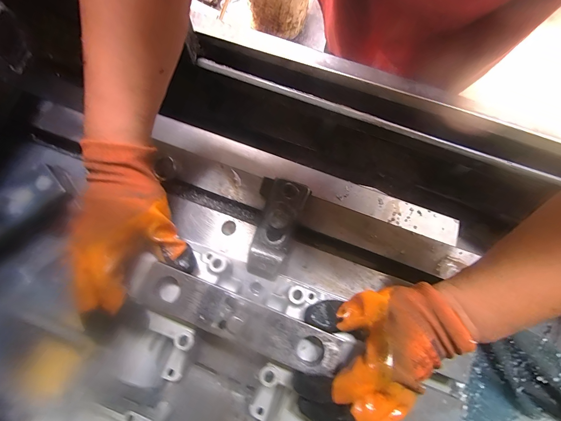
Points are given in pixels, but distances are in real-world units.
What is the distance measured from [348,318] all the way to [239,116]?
1.970 feet

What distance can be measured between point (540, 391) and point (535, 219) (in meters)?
0.359

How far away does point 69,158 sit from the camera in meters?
0.390

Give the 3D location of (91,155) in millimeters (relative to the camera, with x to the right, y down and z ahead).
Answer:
(-175, -51, 252)

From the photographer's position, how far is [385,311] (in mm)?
241

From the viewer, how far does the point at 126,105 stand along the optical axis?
0.249 metres

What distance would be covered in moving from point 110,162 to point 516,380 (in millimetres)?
631

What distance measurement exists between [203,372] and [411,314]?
221mm

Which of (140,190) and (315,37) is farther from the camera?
(315,37)

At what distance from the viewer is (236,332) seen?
0.251 m

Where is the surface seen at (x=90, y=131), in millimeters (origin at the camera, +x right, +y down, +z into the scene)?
(-171, -72, 246)

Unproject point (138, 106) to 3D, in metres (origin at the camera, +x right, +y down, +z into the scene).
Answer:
(-0.133, -0.098, 0.255)

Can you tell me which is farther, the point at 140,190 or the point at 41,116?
the point at 41,116

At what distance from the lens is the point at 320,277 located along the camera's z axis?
13.73 inches

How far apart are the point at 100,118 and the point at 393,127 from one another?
46.1 cm

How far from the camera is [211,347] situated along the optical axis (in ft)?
0.969

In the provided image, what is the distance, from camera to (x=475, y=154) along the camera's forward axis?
20.10 inches

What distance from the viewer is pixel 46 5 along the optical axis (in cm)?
50.0

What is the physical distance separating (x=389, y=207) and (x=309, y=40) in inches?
48.06

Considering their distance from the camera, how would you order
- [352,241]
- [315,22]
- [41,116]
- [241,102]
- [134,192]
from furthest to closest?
[315,22], [241,102], [41,116], [352,241], [134,192]

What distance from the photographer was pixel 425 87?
0.477m

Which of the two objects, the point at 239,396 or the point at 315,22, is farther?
the point at 315,22

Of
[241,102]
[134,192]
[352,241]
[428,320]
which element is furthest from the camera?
[241,102]
